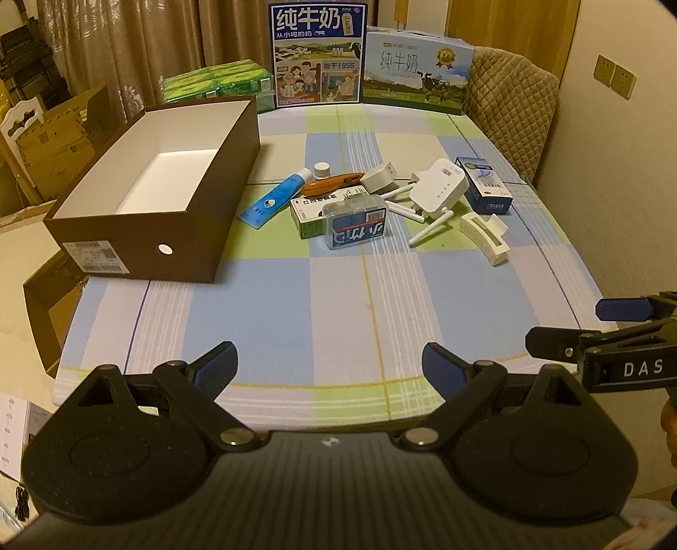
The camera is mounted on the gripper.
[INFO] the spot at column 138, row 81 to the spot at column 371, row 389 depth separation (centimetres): 101
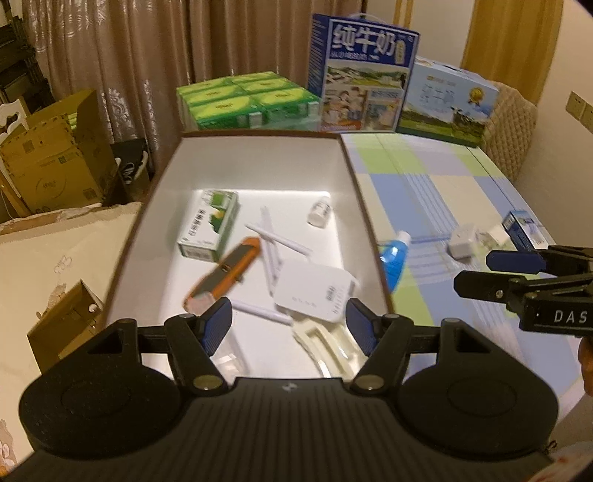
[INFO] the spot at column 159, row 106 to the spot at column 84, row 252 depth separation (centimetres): 65
